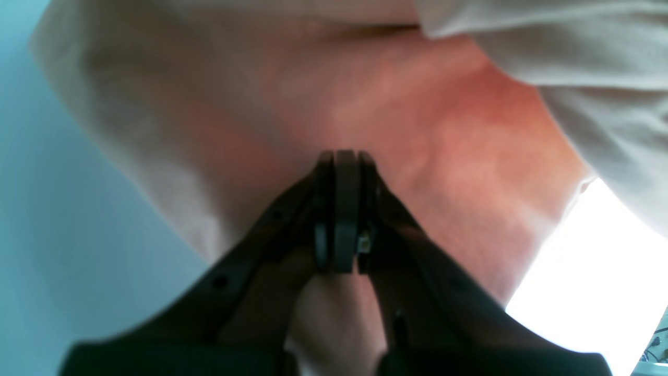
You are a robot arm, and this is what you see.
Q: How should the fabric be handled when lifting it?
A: Pinch a raised fold gently and lift slowly so it doesn't snag or slip.
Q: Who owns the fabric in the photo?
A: Can't tell from the photo
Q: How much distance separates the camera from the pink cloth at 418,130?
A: Its depth is about 5.2in.
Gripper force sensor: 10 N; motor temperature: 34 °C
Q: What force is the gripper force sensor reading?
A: The gripper force sensor is reading 10 N.
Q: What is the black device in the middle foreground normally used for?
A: Gripping and picking things up
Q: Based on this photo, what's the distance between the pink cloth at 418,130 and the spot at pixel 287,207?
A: It comes to 3.0in.
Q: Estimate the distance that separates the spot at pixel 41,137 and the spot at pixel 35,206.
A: roughly 1.0in
